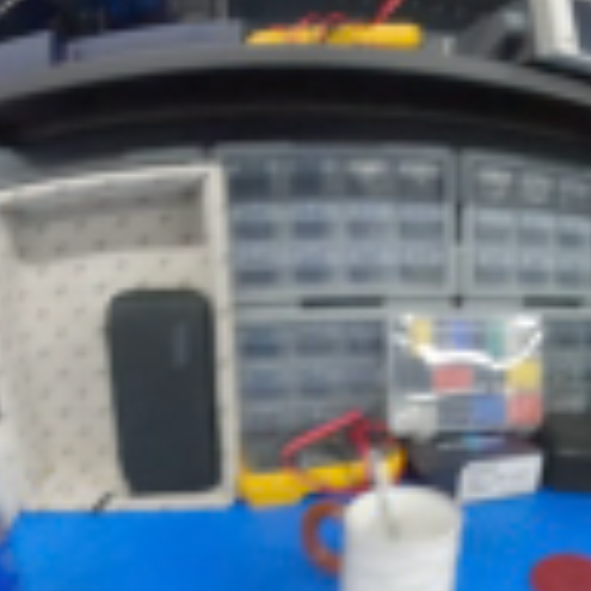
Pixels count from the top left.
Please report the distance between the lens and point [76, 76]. The depth is 52.2cm.
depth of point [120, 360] About 56.2cm.
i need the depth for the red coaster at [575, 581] Roughly 42.6cm from the viewpoint.
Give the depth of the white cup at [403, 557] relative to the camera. 35.6cm, roughly.
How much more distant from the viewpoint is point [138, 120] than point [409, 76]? Estimated 15.6cm.
